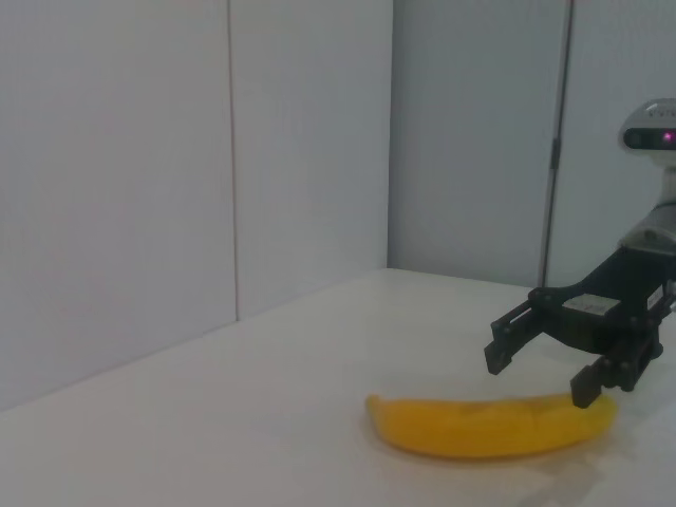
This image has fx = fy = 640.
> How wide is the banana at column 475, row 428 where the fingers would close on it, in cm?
Somewhere near 4.0 centimeters.
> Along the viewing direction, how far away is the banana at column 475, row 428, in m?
The camera is 0.435 meters from the banana at column 475, row 428.
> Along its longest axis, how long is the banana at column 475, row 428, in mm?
Somewhere around 172 millimeters.
